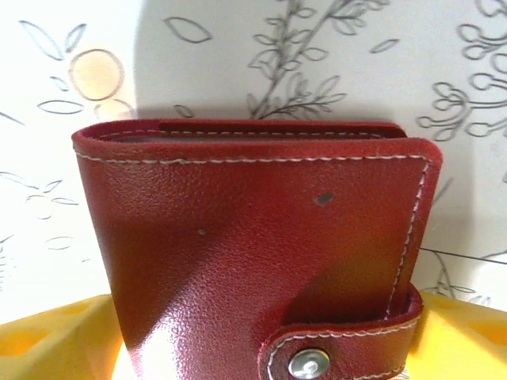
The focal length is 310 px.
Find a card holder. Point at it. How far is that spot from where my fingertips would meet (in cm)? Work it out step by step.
Where the fingertips would meet: pixel (259, 307), depth ≈ 9.3 cm
Card holder: pixel (259, 241), depth ≈ 6.2 cm
Forward = object depth - fingertip depth = 6.2 - 9.3 = -3.1 cm
Right of the fingertips ≈ 0.0 cm
Down from the fingertips ≈ -2.5 cm
Total distance = √(forward² + right² + down²) = √((-3.1)² + 0.0² + (-2.5)²) = 4.0 cm
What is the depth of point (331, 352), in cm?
7.1
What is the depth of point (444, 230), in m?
0.085
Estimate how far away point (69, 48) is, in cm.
6.9
